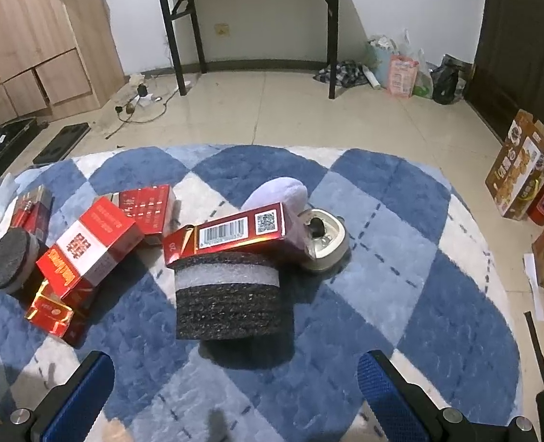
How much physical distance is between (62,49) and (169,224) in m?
1.91

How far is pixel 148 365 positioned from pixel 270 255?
126 millimetres

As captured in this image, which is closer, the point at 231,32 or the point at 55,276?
the point at 55,276

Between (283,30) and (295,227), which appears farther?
(283,30)

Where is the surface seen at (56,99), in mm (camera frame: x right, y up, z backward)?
(-1409, 911, -1524)

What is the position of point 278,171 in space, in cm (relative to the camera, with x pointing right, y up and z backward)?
(0.8, 5.1, -30.7)

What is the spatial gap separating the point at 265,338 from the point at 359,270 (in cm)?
9.3

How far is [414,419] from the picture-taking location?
6.3cm

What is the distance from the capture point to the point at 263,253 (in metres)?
0.19

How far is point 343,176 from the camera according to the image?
0.30 m

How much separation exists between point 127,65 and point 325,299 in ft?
7.59

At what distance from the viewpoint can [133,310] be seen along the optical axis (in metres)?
0.22

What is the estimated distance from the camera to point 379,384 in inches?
3.45

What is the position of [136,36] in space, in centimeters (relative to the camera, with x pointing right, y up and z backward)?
(-88.8, 136.7, -167.6)

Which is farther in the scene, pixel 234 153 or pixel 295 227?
pixel 234 153

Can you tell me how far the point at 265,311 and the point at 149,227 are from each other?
13.6 centimetres

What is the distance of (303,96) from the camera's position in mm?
1612

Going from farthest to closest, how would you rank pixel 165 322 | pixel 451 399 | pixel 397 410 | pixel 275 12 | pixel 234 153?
1. pixel 275 12
2. pixel 234 153
3. pixel 165 322
4. pixel 451 399
5. pixel 397 410

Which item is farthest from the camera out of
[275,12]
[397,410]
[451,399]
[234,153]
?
[275,12]

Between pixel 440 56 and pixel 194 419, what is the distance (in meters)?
2.28

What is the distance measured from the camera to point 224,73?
1.85 m

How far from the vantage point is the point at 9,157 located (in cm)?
131.6

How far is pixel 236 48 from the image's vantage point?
5.927ft
